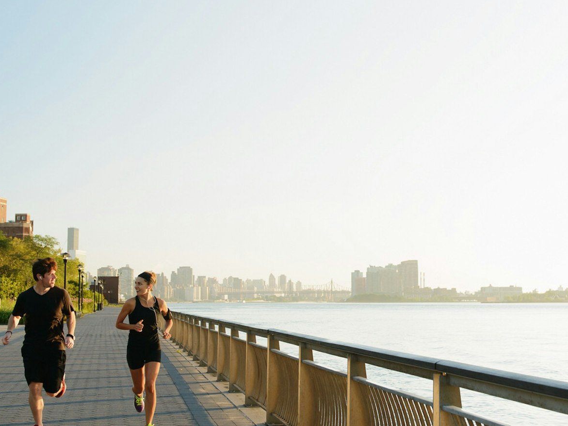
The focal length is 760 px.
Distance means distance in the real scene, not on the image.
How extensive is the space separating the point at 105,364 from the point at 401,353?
15.1 metres

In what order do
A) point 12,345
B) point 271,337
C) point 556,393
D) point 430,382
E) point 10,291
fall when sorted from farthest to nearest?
1. point 10,291
2. point 430,382
3. point 12,345
4. point 271,337
5. point 556,393

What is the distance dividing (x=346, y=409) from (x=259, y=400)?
4271 mm

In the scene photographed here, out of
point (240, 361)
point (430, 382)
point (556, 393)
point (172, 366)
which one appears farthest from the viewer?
point (430, 382)

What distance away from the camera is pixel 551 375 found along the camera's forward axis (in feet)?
105

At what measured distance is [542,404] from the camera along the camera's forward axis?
10.5ft

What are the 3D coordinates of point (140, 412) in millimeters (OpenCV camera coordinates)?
(-1803, 2513, 9590)

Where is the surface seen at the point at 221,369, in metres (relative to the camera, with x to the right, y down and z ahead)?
(-1.16, 2.96, 14.23)

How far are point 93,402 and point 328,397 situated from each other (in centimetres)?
601

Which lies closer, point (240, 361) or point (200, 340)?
point (240, 361)

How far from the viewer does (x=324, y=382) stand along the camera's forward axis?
6.78 m

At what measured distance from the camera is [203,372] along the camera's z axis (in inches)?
643

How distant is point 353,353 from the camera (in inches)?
223

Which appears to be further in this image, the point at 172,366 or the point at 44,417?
the point at 172,366

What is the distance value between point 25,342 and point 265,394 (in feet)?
9.98

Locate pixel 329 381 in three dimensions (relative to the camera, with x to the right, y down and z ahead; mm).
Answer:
(399, 1489, 6611)

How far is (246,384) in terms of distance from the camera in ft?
35.7

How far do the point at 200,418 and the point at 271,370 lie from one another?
139 cm

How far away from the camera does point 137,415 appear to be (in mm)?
10133

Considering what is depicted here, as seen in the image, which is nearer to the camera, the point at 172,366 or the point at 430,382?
the point at 172,366

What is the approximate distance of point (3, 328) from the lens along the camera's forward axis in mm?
38935

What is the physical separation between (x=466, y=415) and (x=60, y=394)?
5.58m

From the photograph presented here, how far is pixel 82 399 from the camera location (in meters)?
12.0
